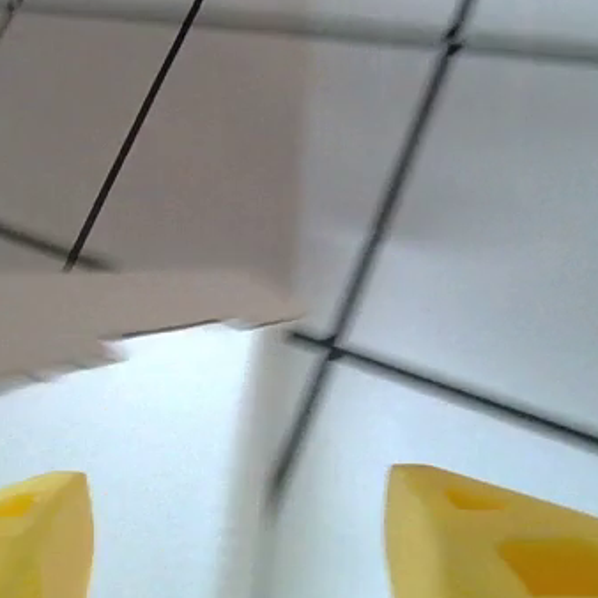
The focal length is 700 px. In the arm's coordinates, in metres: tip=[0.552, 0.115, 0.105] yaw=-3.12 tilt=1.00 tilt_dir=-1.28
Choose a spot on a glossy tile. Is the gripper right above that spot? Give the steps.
Glossy tile: pixel (584, 257)
Where the gripper would land: (381, 552)
Offset right in the picture ≈ 0.059 m
Offset up in the picture ≈ 0.065 m
Picture right, in the arm's axes = (cos(yaw), sin(yaw)) = (cos(-3.12), sin(-3.12)) = (-1.000, -0.022)
Picture up, in the arm's axes = (-sin(yaw), cos(yaw)) = (0.022, -1.000)
Move = offset right × picture right + offset up × picture up = 0.059 × (-1.000, -0.022) + 0.065 × (0.022, -1.000) = (-0.058, -0.066) m
New position = tip + move = (0.552, 0.115) + (-0.058, -0.066) = (0.494, 0.049) m
Length of the move = √((-0.058)² + (-0.066)²) = 0.088 m
Lined up (within 0.02 m)? 0.088 ≥ 0.02, so no
